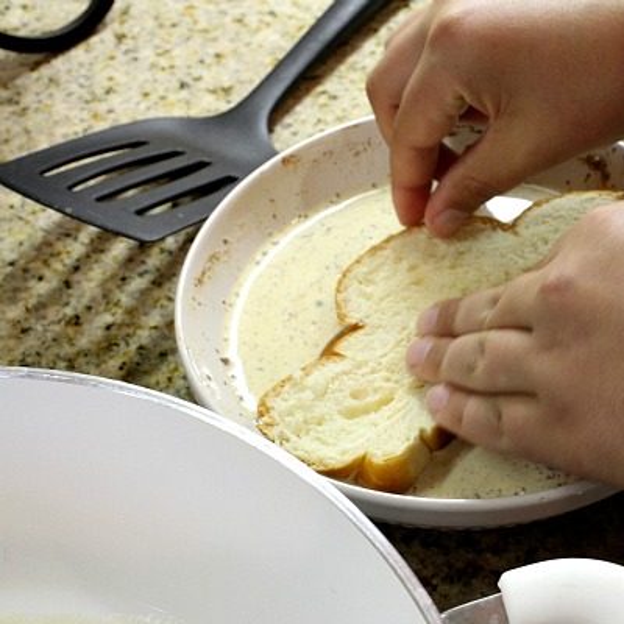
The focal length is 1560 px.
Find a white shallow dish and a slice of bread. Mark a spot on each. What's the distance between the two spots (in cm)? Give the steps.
White shallow dish: at (329, 187), depth ~ 74.8 cm
Slice of bread: at (379, 331), depth ~ 66.7 cm
Offset across the image ~ 7.4 cm
Depth offset = 74.8 - 66.7 = 8.1 cm
Straight-line distance = sqrt(offset across the image**2 + depth offset**2) = sqrt(7.4**2 + 8.1**2) = 11.0 cm
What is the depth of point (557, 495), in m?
0.579
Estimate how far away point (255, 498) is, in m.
0.475
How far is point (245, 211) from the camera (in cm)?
71.5
